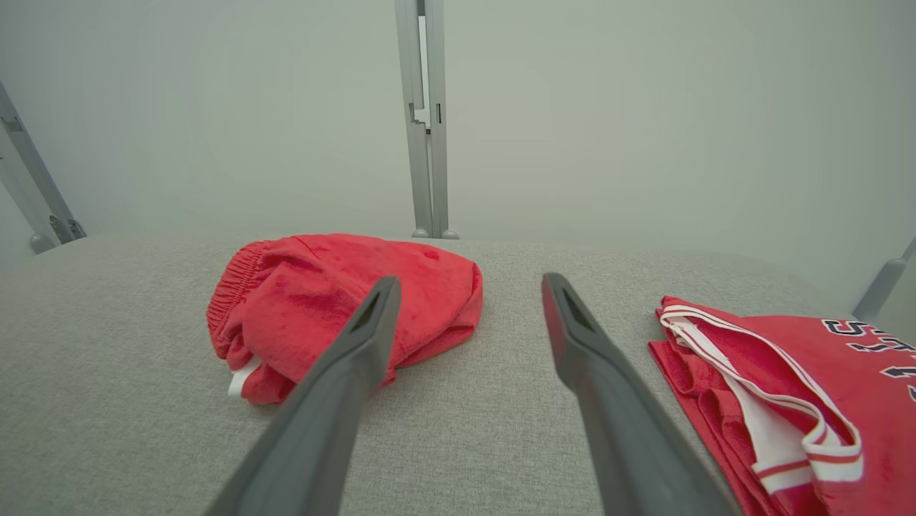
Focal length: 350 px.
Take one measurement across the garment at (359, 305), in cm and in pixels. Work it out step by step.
Real size ≈ 19.9 cm
Endpoints: (210, 332), (481, 285)
Size in the image = √((481 - 210)² + (332 - 285)²) = 275 px
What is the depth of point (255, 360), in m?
0.218
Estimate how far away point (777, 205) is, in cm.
66.4
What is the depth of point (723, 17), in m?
0.537
